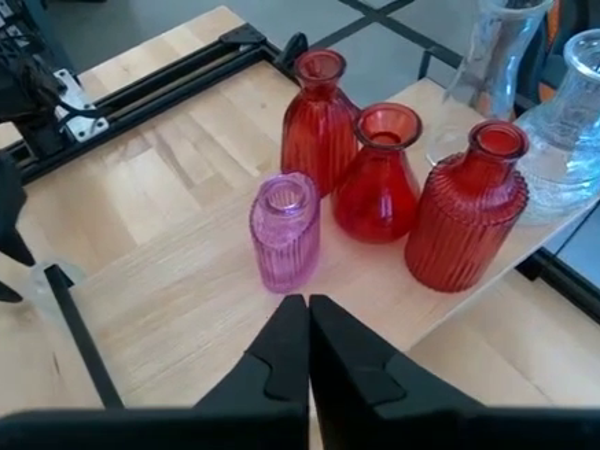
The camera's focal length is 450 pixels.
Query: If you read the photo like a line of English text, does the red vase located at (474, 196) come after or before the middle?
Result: after
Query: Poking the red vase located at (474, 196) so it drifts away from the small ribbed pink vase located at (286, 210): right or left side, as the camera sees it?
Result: left
